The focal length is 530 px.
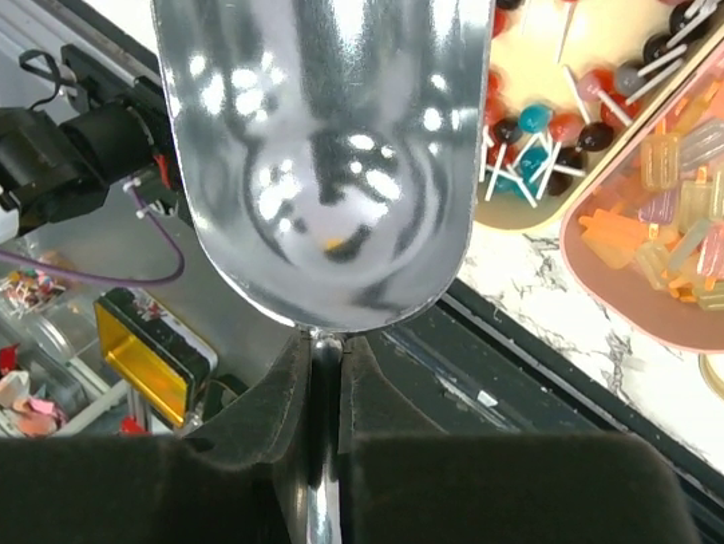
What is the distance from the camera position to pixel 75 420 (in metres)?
1.854

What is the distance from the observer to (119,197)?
596mm

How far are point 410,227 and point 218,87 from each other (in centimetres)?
4.1

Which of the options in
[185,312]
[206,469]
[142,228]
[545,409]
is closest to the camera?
[206,469]

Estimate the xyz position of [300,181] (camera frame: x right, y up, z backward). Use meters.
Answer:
(-0.011, 0.016, -0.094)

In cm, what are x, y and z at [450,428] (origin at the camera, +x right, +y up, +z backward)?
(7.9, -13.9, -46.9)

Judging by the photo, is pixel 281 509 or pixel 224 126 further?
pixel 224 126

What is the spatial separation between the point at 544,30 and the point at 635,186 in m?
0.084

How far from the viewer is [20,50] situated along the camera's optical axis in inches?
21.01

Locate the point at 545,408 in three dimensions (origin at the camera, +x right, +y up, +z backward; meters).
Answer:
(0.137, -0.102, -0.394)

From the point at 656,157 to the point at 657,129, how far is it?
1.3cm

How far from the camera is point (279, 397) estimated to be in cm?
9.6

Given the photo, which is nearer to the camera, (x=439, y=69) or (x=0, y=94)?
(x=439, y=69)

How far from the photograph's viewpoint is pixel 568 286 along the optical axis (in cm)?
32.2

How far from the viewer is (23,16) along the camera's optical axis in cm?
49.7

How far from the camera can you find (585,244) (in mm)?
270

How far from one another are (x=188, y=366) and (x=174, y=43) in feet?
2.020

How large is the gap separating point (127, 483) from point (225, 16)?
7.2cm

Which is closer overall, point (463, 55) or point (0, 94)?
point (463, 55)

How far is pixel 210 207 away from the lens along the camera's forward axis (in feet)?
0.322

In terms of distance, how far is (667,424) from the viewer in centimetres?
33.7

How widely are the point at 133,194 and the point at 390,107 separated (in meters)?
0.537

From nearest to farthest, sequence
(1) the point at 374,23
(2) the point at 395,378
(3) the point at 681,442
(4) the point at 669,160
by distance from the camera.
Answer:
(1) the point at 374,23, (4) the point at 669,160, (3) the point at 681,442, (2) the point at 395,378
